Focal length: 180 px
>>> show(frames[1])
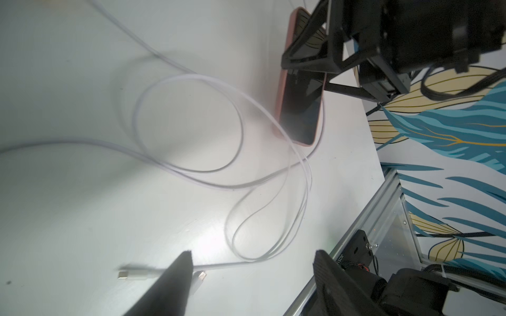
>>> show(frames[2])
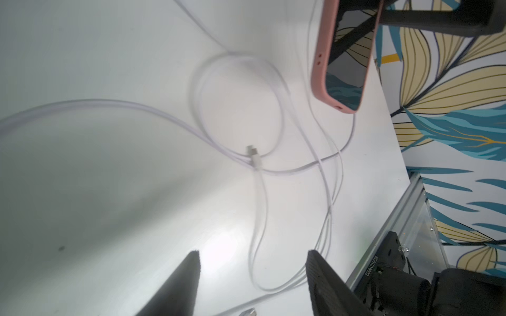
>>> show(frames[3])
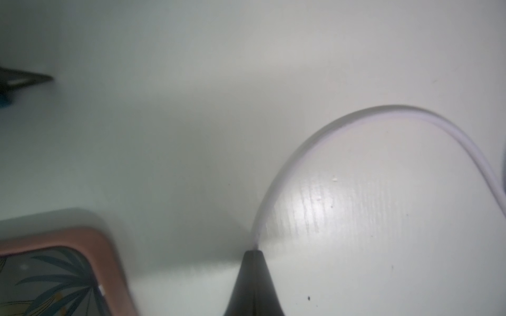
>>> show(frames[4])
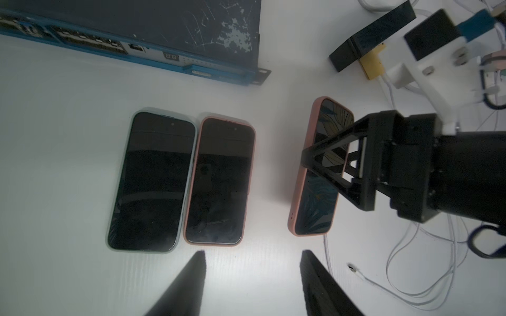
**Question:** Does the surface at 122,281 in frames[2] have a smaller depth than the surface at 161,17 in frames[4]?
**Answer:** Yes.

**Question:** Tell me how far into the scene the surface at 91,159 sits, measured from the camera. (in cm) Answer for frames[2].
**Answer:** 13.7cm.

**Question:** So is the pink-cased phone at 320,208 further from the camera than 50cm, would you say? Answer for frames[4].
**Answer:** No.

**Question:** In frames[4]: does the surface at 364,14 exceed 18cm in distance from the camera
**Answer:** Yes.

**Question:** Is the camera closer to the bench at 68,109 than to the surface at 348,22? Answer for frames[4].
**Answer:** Yes.

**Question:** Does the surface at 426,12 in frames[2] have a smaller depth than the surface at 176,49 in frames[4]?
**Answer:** Yes.

